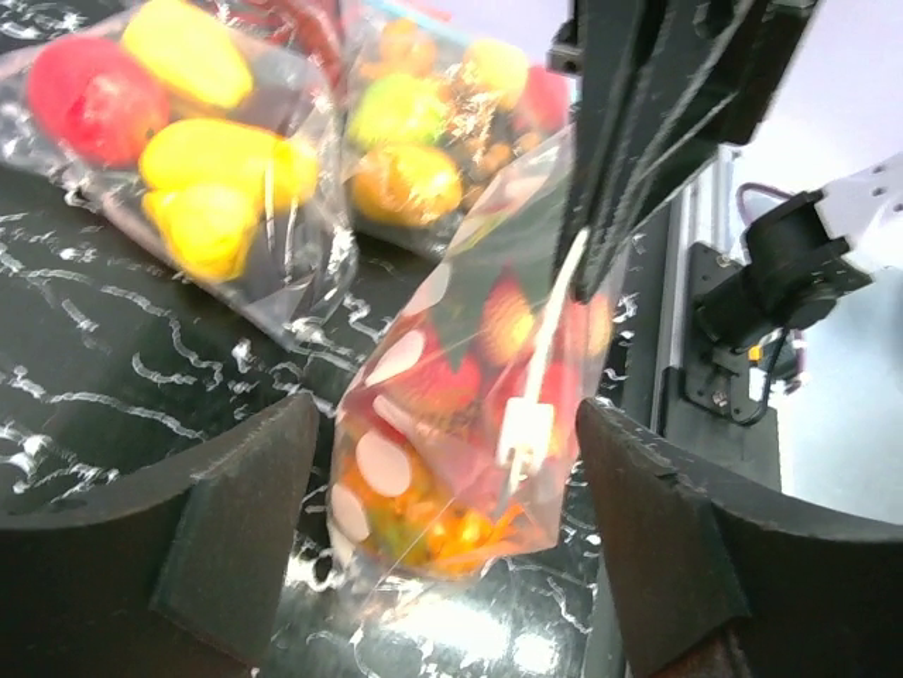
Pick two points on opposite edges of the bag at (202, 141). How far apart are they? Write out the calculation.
Real size ≈ 22.8 cm
Edge pixels: (50, 42), (352, 239)
Size in the image = √((352 - 50)² + (239 - 42)²) = 361 px
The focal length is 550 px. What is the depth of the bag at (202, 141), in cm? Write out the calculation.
Distance from the camera = focal length · real size / size in the image = 550 · 22.8 / 361 = 34.7 cm
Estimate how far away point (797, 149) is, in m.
0.696
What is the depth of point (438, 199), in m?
0.434
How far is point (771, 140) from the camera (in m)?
0.699
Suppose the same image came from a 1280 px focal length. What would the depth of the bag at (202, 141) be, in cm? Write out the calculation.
Distance from the camera = focal length · real size / size in the image = 1280 · 22.8 / 361 = 80.8 cm
